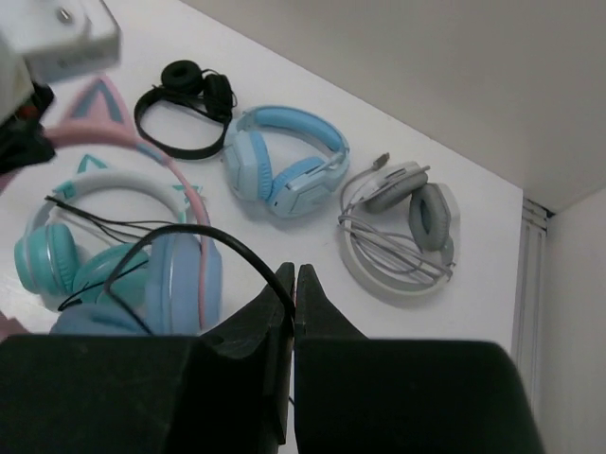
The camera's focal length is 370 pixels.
Q1. Based on this photo, what's the distance between the surface at (524, 433) and the surface at (98, 41)? Answer in a sentence.
A1. I get 206 mm.

Q2. Based on this photo, what's the distance between the surface at (401, 323) and the surface at (230, 341)? Answer in a sentence.
A2. I get 534 mm.

Q3. Based on this photo, what's the distance between the surface at (524, 316) and the surface at (570, 290)? Answer in a sentence.
A3. I get 108 mm.

Q4. Tell me the distance between the camera and the surface at (570, 290). Tell me briefly.
A4. Looks like 676 mm.

